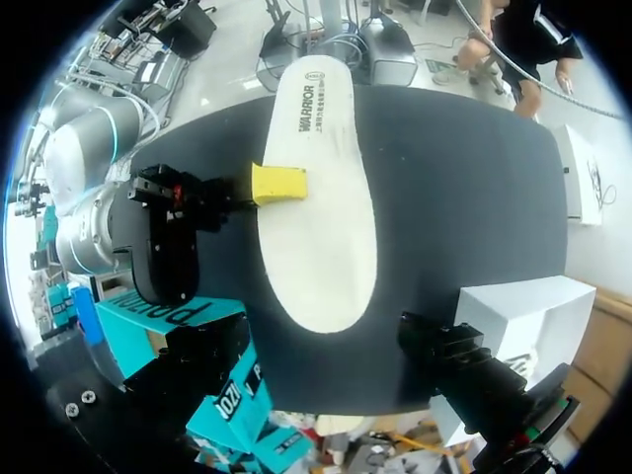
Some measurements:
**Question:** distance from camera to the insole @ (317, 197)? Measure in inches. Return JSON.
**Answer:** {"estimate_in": 5.7}

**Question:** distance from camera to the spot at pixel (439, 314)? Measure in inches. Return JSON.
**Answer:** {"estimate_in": 12.2}

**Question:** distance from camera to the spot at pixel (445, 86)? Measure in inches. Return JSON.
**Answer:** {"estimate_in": 34.8}

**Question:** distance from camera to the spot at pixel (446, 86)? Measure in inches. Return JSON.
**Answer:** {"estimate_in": 34.7}

